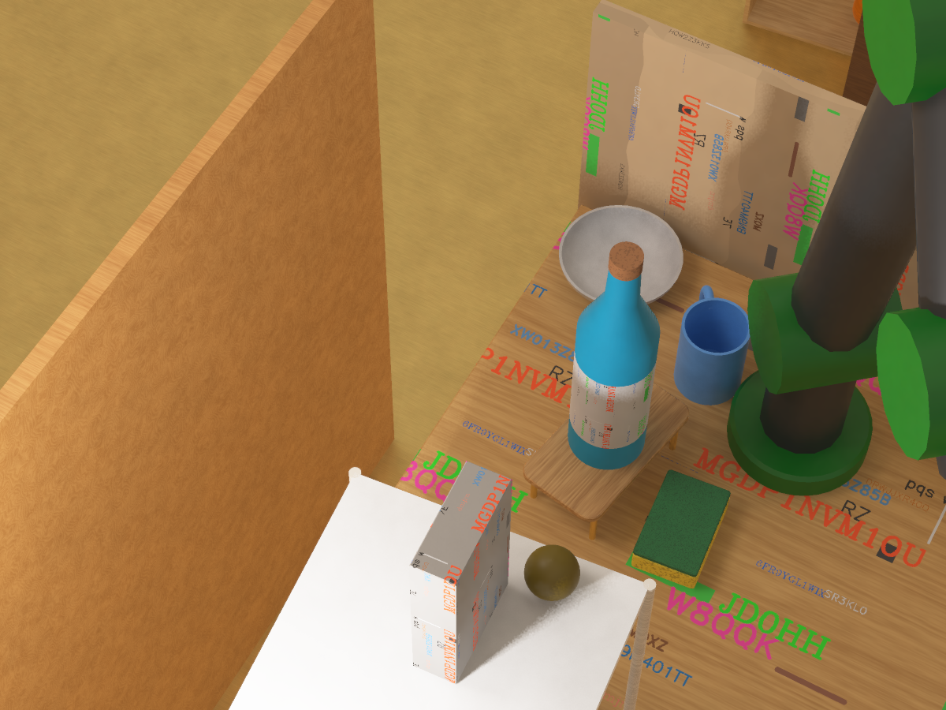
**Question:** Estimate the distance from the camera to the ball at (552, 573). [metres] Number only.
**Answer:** 1.69

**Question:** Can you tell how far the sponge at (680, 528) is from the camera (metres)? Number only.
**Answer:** 2.06

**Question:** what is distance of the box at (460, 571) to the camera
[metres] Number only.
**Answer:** 1.54

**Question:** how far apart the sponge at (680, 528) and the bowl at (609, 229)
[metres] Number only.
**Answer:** 0.38

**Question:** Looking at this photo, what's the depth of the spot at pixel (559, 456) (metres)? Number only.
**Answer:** 2.07

